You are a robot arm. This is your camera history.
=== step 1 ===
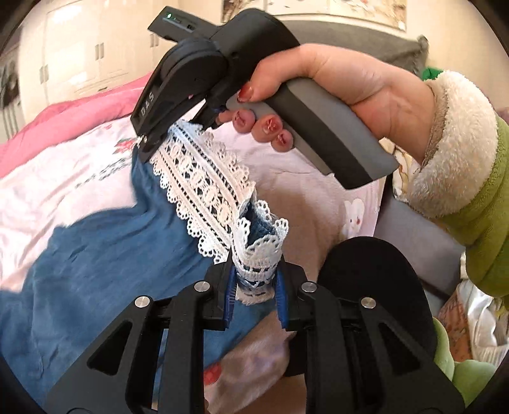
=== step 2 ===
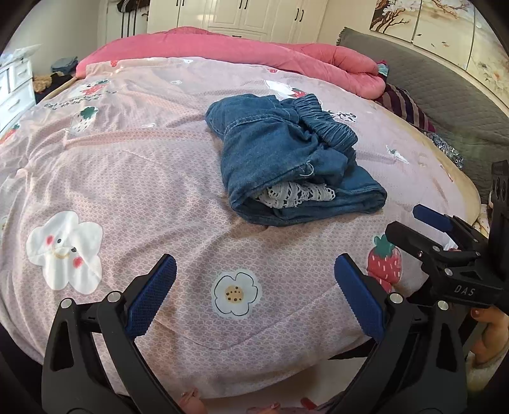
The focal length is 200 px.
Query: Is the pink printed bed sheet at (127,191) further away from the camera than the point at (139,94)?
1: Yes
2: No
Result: 2
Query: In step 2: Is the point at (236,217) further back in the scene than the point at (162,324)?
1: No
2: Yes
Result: 2
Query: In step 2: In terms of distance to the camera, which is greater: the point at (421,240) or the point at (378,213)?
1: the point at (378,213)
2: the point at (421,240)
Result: 1
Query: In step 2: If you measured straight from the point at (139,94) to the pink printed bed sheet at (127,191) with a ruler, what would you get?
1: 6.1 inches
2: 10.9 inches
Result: 2
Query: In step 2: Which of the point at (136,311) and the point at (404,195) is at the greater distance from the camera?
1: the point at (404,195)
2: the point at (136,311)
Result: 1
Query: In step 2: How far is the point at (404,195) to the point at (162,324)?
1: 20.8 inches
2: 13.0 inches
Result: 2
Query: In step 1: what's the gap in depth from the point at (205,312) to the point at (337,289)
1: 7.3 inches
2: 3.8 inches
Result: 2
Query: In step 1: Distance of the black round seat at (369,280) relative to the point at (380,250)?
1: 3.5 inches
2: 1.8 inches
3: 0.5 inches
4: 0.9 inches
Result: 2
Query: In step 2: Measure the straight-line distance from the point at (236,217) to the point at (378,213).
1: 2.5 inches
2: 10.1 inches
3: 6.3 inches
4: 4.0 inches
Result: 3
